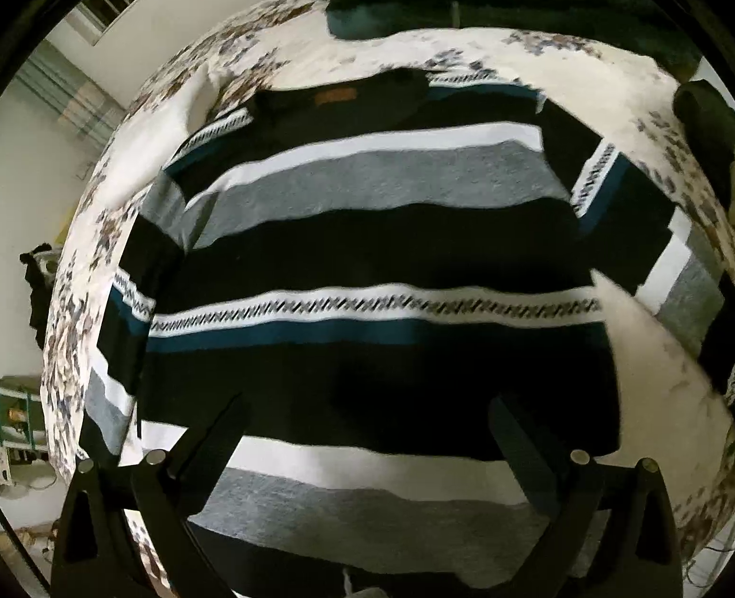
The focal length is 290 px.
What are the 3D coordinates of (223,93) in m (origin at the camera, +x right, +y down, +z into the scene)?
(-0.261, -0.377, 0.384)

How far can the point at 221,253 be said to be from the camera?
25.5 centimetres

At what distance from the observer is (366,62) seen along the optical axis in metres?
0.307

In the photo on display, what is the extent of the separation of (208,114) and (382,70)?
0.296m

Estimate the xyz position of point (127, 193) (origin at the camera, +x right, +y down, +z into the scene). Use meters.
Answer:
(-0.402, -0.180, 0.339)

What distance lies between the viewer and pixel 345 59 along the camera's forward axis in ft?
1.052

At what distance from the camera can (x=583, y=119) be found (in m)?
0.210

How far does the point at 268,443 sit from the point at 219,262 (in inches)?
6.70

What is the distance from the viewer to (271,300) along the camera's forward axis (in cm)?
22.2

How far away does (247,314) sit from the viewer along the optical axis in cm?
22.5

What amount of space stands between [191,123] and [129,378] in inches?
14.75

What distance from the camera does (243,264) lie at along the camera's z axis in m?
0.242

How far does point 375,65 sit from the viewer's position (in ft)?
0.988

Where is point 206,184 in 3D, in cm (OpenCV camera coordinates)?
(-18.9, -13.6, 28.6)

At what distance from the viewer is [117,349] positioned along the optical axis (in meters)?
0.262

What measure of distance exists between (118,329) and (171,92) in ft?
2.182

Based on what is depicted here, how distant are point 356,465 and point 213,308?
7.10 inches
